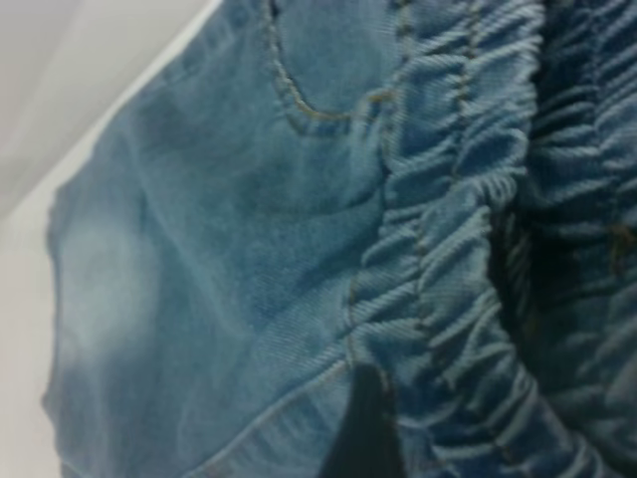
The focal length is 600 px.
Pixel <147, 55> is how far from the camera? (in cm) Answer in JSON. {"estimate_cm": 46.5}
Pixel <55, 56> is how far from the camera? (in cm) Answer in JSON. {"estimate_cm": 53.1}
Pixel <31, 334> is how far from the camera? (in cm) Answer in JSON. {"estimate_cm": 65.8}
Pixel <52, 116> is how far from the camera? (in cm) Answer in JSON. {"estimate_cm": 63.7}
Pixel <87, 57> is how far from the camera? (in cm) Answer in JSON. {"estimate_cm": 53.4}
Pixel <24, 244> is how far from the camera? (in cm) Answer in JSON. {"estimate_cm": 70.5}
